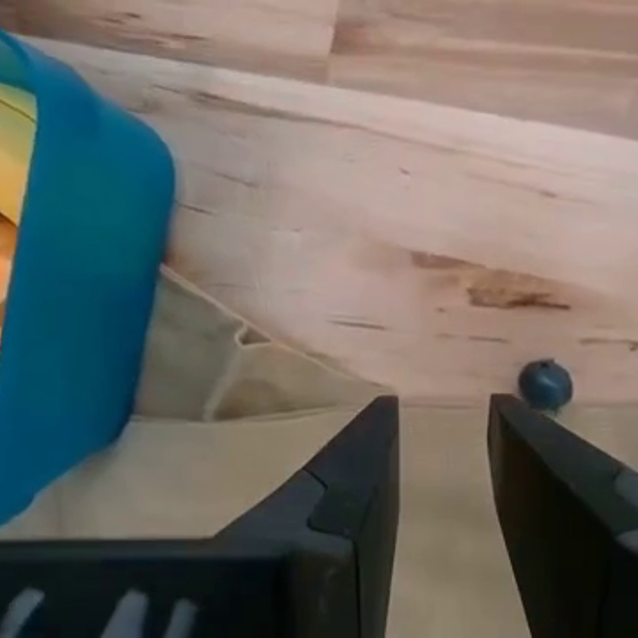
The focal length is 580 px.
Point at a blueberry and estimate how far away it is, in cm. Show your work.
Pixel: (544, 378)
Opposite edges: (518, 385), (573, 385)
Apparent span = 573 - 518 = 55 px
Physical span ~ 1.6 cm
Distance = focal length * physical span / apparent span = 580 * 1.6 / 55 = 16.9 cm
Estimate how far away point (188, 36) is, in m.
0.186
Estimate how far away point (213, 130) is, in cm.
18.7
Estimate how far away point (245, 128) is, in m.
0.185
